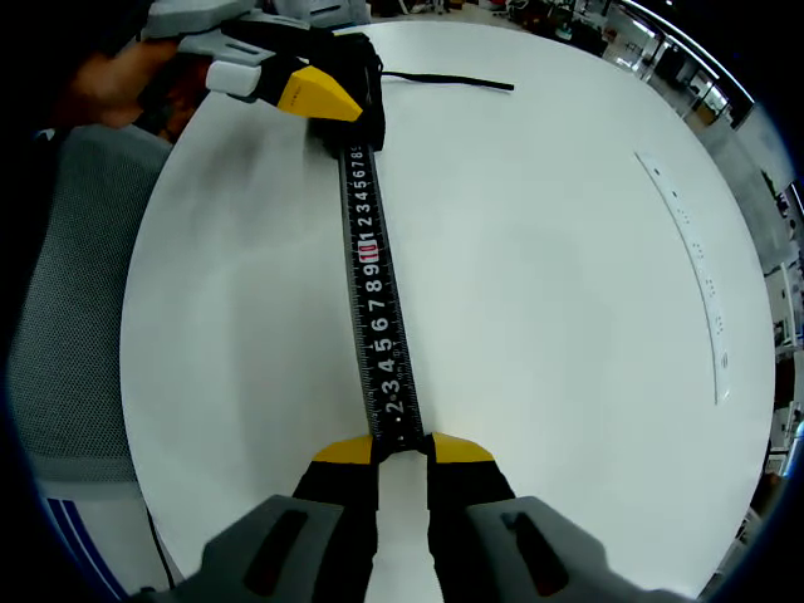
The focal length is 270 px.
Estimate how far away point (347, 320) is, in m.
0.141
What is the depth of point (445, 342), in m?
0.137
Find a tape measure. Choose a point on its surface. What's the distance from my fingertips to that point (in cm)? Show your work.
Where the fingertips would meet: at (410, 431), depth ≈ 12.5 cm
Tape measure: at (383, 358), depth ≈ 11.7 cm
Forward = object depth - fingertip depth = 11.7 - 12.5 = -0.8 cm
Right of the fingertips ≈ -1.3 cm
Down from the fingertips ≈ -4.0 cm
Total distance = √(forward² + right² + down²) = √((-0.8)² + (-1.3)² + (-4.0)²) = 4.3 cm
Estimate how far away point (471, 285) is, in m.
0.144
